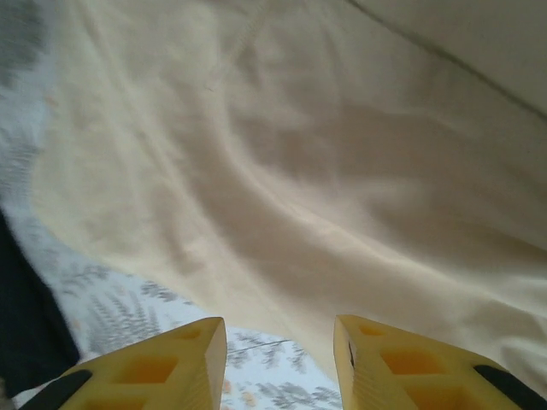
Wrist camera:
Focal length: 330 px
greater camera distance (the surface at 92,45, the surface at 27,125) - the surface at 27,125
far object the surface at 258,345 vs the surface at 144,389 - the surface at 258,345
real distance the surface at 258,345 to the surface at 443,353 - 20.2 cm
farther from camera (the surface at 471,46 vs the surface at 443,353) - the surface at 471,46
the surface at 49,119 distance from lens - 31.4 cm
